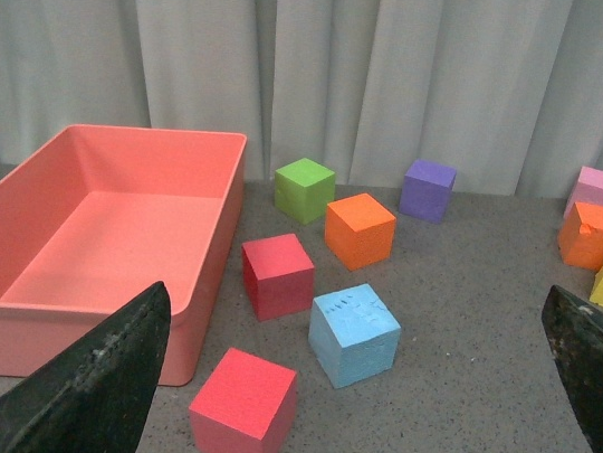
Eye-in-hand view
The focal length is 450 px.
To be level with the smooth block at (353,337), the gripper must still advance 19.6 cm.
